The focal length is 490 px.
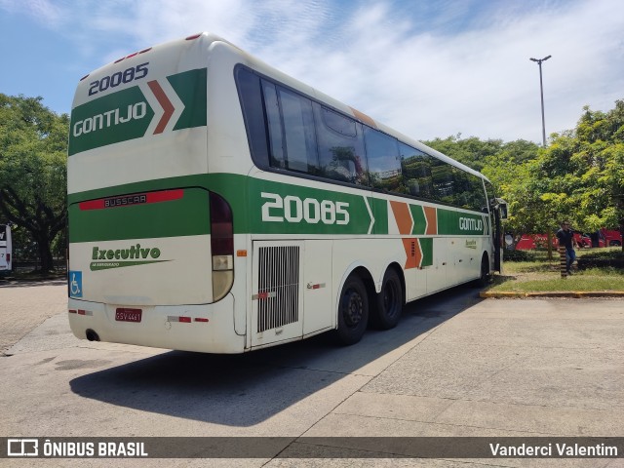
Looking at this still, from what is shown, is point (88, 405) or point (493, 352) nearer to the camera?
point (88, 405)

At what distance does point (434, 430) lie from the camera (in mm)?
3984

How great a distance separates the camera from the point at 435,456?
353cm

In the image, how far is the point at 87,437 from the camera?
406 cm

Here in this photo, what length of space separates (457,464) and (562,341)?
14.3ft

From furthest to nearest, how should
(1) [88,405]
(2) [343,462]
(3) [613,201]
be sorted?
(3) [613,201]
(1) [88,405]
(2) [343,462]

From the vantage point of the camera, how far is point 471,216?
1342 centimetres

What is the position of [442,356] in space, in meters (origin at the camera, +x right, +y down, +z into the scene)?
(1.71, 1.61, 6.39)

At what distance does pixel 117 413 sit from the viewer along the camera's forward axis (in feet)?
15.2

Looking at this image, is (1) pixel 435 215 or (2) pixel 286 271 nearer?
(2) pixel 286 271

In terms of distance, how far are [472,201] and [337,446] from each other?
11126mm

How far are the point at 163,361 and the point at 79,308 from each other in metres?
1.46

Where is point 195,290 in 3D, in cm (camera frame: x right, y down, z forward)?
(-120, 58, 500)

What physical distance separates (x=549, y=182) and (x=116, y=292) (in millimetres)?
15229

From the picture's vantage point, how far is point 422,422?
416cm

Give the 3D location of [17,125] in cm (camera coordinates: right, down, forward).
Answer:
(-1650, -608, 2719)

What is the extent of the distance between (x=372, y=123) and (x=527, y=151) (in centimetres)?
3743

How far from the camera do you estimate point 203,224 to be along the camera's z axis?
4.97 meters

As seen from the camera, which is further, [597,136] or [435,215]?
[597,136]

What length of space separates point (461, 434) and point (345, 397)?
4.39ft

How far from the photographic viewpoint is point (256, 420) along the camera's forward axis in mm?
4348

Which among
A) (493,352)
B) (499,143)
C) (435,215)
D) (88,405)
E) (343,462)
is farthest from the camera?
(499,143)

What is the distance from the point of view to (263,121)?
554 centimetres
